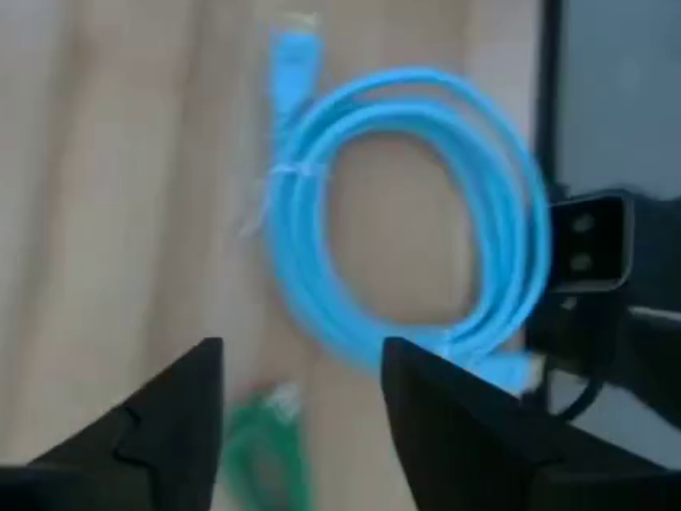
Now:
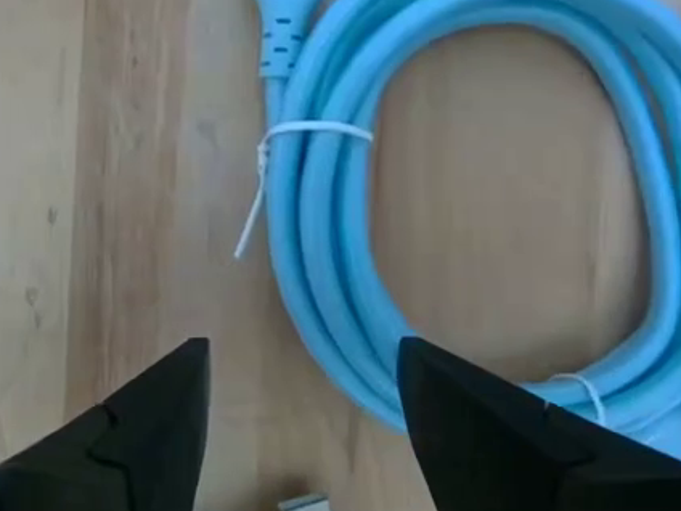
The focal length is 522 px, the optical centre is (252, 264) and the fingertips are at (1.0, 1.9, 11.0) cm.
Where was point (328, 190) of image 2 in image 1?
[305, 211]
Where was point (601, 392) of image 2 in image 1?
[451, 335]
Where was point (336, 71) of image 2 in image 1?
[308, 145]
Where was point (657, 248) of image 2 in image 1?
[480, 261]
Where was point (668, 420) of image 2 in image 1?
[488, 359]
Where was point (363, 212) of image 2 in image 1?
[323, 227]
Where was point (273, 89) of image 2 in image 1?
[276, 146]
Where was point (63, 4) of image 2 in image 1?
[165, 92]
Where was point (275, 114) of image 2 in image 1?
[275, 160]
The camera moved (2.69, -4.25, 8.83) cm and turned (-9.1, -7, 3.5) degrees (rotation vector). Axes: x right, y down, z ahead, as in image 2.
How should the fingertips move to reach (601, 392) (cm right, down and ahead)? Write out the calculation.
Match in image 1: (451, 335)
Lens distortion: small
Without the rotation = (451, 335) rotated by (9.1, 7, -3.5) degrees = (528, 238)
Parallax in y = 238 - 392 = -154 px
Pixels from centre = 238 - 264 = -26 px
Depth = (focal length * move down - pixels from centre * move ahead) / parallax = (522 * (-4.25) - (-26) * 8.83) / (-154) = (-2218.5 - (-229.58)) / (-154) = -1988.92 / (-154) = 12.9 cm
Right of the camera = (x - centre x) * depth / focal length = (601 - 252) * 12.9 / 522 = 8.6 cm
Down from the camera = (y - centre y) * depth / focal length = (392 - 264) * 12.9 / 522 = 3.2 cm
Offset = (right, down, depth) - fingertips = (8.6, 3.2, 12.9) - (1.0, 1.9, 11.0) = (7.6, 1.3, 1.9) cm
Would the fingertips close on that exact spot? no
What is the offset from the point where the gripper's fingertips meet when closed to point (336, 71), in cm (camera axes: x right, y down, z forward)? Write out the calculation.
Match in image 1: (308, 145)
Lens distortion: small
Without the rotation = (308, 145) rotated by (9.1, 7, -3.5) degrees = (368, 45)
Parallax in x = 368 - 336 = 32 px
Pixels from centre = 368 - 252 = 116 px
Depth = (focal length * move right - pixels from centre * move ahead) / parallax = (522 * 2.69 - 116 * 8.83) / 32 = (1404.18 - 1024.28) / 32 = 379.9 / 32 = 11.9 cm
Right of the camera = (x - centre x) * depth / focal length = (336 - 252) * 11.9 / 522 = 1.9 cm
Down from the camera = (y - centre y) * depth / focal length = (71 - 264) * 11.9 / 522 = -4.4 cm
Offset = (right, down, depth) - fingertips = (1.9, -4.4, 11.9) - (1.0, 1.9, 11.0) = (0.9, -6.3, 0.9) cm
Would the fingertips close on that exact spot? no
